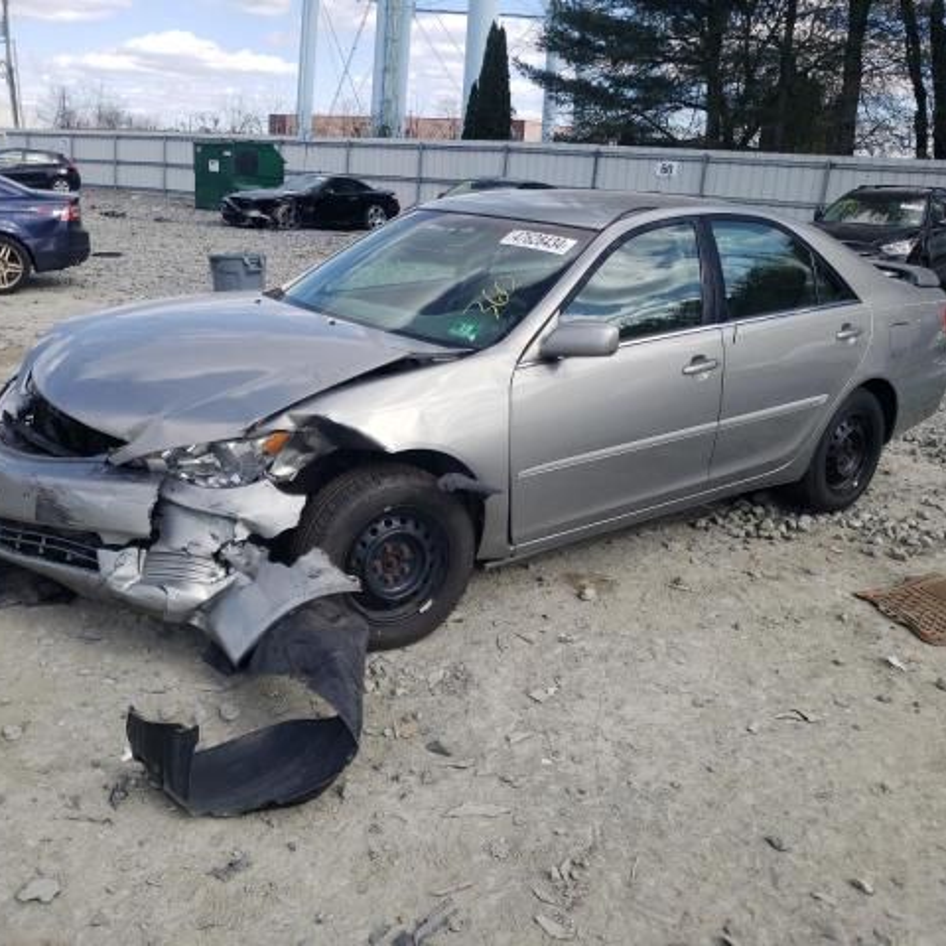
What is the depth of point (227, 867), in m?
2.65
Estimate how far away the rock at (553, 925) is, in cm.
251.8
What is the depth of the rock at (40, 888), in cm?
252.1
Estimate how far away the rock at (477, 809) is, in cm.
294.5
